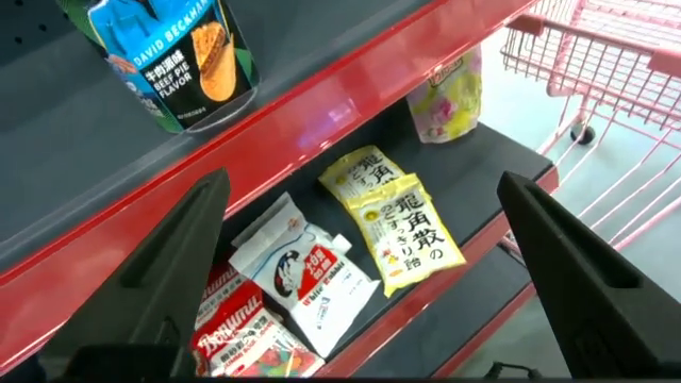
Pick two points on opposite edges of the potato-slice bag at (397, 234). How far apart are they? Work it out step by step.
Actual span ≈ 12.5 cm
Endpoints: (369, 247), (438, 217)
Span in the image = √((438 - 369)² + (247 - 217)²) = 75 px
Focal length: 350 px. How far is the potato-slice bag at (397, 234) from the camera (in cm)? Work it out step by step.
Depth = focal length · actual span / span in the image = 350 · 12.5 / 75 = 58.3 cm
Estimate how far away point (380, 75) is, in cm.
22.3
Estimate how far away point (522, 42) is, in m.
0.611
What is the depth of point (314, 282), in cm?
54.9
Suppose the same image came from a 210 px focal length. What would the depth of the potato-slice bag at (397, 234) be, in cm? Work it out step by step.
Depth = focal length · actual span / span in the image = 210 · 12.5 / 75 = 35.0 cm
